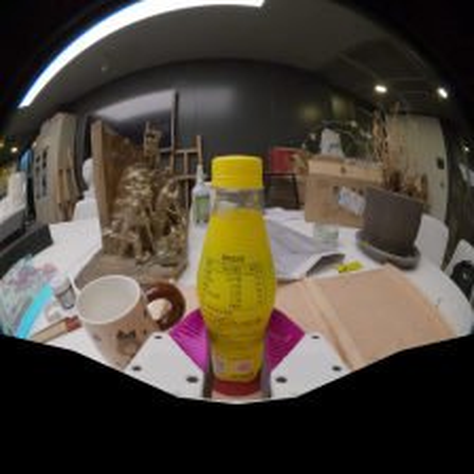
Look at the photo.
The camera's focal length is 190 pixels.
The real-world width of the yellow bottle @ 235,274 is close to 1.8in.
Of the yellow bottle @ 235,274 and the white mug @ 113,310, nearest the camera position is the yellow bottle.
